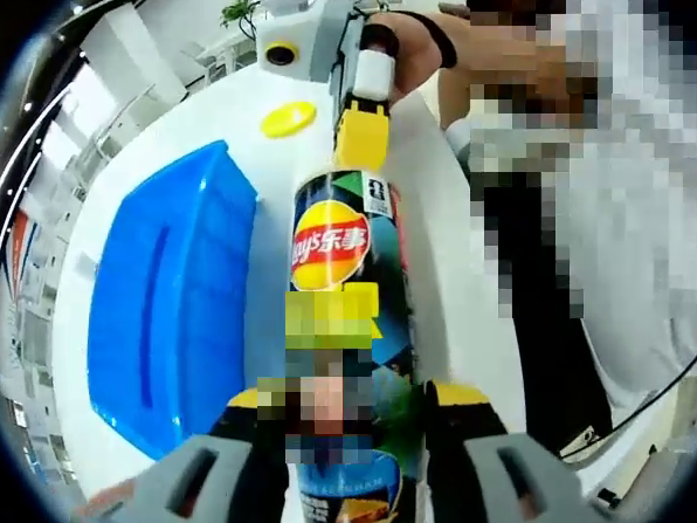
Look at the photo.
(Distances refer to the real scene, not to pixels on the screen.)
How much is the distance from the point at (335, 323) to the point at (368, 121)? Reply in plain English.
Around 10.4 centimetres, point to point.
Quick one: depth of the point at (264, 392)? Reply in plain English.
About 8.8 centimetres from the camera.
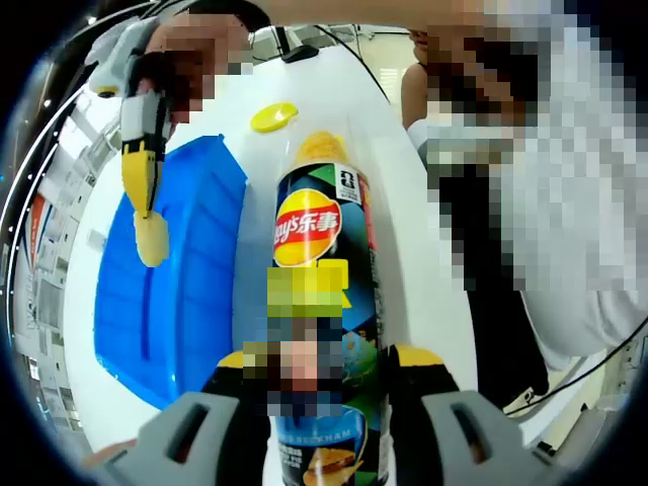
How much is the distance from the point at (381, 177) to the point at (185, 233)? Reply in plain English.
Around 17.2 centimetres, point to point.
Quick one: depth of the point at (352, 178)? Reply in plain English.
About 12.4 centimetres from the camera.
